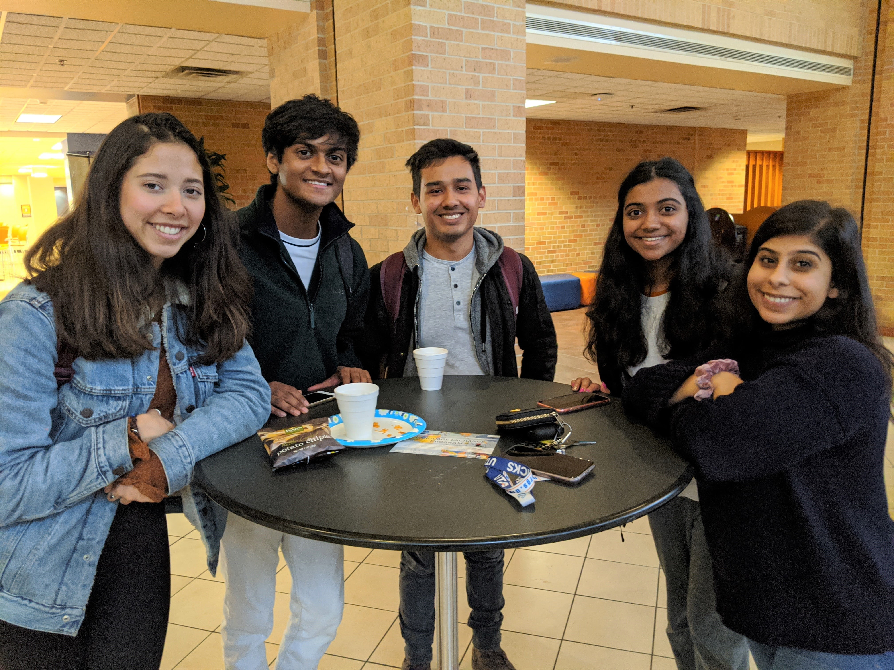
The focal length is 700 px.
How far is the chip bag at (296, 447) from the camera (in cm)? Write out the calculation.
Edge pixels: (271, 465), (345, 448)
True span ≈ 13.6 cm
Span in the image = sqrt((345 - 271)^2 + (465 - 448)^2) = 76 px
Distance = focal length * true span / span in the image = 700 * 13.6 / 76 = 125.3 cm
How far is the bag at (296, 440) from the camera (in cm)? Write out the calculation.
Edge pixels: (271, 463), (344, 447)
True span ≈ 13.5 cm
Span in the image = sqrt((344 - 271)^2 + (463 - 447)^2) = 75 px
Distance = focal length * true span / span in the image = 700 * 13.5 / 75 = 126.0 cm
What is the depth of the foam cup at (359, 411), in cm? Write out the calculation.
Edge pixels: (356, 382), (356, 440)
True span ≈ 10.8 cm
Span in the image = 440 - 382 = 58 px
Distance = focal length * true span / span in the image = 700 * 10.8 / 58 = 130.3 cm
